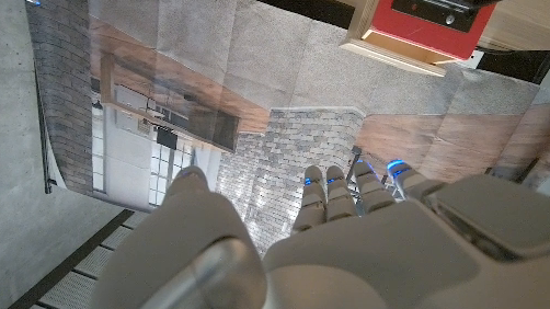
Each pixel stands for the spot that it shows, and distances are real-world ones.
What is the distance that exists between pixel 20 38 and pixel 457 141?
1.540 meters

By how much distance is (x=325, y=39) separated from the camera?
0.683 meters

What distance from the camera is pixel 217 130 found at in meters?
0.825

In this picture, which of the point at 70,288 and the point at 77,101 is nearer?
the point at 77,101

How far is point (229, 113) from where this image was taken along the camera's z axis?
2.616 feet

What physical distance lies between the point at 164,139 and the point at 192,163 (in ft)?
0.402

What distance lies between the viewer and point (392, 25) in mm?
278

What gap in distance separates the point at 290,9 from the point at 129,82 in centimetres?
57.0

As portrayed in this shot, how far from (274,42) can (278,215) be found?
54.1 cm

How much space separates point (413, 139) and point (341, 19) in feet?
1.279

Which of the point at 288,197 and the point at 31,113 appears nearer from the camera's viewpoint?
the point at 288,197

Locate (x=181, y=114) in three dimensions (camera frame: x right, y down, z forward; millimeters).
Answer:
(-317, -124, 826)

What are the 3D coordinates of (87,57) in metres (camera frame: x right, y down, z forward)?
(-0.626, -0.297, 0.815)

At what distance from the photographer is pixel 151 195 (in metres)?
0.960

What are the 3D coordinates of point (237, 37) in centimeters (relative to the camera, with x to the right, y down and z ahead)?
(-11.1, -31.5, 71.8)

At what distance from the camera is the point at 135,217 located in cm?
188.6

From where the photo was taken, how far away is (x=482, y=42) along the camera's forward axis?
574mm

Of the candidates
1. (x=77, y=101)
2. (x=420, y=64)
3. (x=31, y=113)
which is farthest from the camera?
(x=31, y=113)

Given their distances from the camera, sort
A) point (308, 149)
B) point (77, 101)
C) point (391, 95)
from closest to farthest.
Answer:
point (391, 95) → point (308, 149) → point (77, 101)

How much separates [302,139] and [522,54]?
24.12 inches

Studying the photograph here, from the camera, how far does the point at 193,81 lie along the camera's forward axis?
2.567 ft

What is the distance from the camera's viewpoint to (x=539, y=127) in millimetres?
700

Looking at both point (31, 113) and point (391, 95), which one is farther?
point (31, 113)
